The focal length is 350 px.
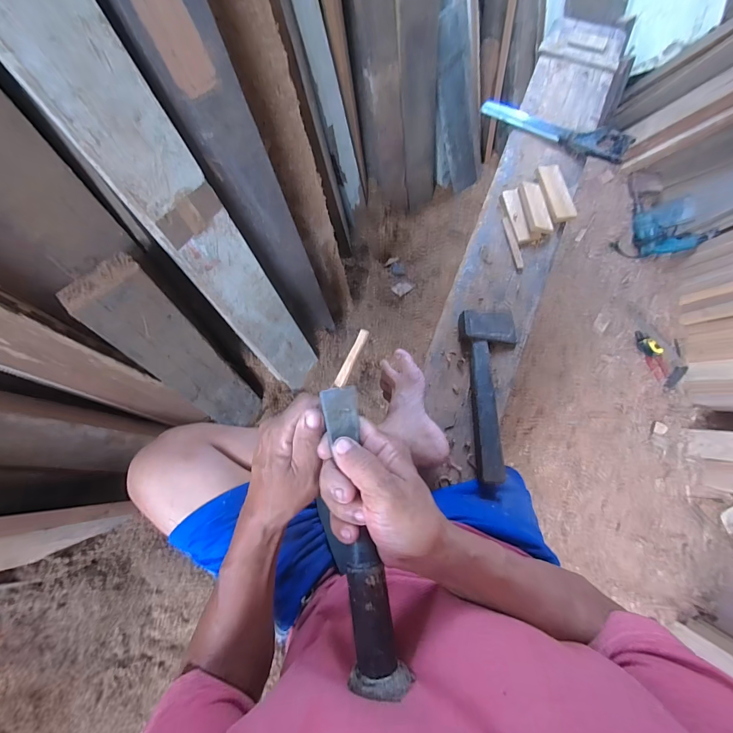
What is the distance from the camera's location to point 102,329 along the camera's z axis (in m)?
0.594

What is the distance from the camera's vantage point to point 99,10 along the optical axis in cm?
44.2

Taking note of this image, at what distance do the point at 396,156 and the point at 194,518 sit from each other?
46.68 inches

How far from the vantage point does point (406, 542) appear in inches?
10.05

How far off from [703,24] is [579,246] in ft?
2.619

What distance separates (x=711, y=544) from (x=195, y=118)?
1.848m

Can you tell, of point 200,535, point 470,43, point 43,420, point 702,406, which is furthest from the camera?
point 702,406

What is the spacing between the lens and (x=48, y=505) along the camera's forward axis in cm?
71.0

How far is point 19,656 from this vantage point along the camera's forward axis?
2.332 feet

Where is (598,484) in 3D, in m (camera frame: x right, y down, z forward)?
(0.799, 0.405, 1.212)

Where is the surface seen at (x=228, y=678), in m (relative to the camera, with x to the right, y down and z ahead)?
(-0.132, 0.299, 0.338)

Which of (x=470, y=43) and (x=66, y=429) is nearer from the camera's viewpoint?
(x=66, y=429)

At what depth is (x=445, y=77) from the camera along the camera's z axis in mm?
1071

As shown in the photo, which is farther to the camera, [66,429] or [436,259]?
[436,259]

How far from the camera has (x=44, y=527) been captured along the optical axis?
2.147 feet

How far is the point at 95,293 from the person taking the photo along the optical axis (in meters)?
0.563

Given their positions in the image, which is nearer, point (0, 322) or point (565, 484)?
point (0, 322)

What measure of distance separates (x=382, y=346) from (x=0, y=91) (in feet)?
3.094

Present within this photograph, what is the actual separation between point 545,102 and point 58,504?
1423 mm

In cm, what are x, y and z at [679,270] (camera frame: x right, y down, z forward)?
(120.8, -37.2, 136.2)

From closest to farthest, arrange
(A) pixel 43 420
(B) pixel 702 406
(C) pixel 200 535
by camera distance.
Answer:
(C) pixel 200 535 < (A) pixel 43 420 < (B) pixel 702 406

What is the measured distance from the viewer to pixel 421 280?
1292 mm

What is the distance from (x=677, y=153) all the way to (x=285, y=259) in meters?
1.508
